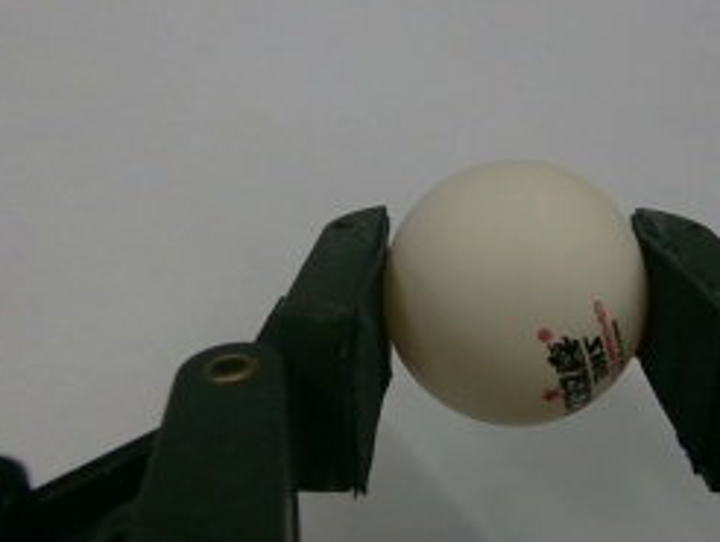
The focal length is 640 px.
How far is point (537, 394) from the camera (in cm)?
7.9
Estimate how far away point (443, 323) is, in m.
0.081
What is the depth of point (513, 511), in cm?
14.7
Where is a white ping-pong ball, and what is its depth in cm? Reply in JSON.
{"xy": [516, 312], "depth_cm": 7.7}
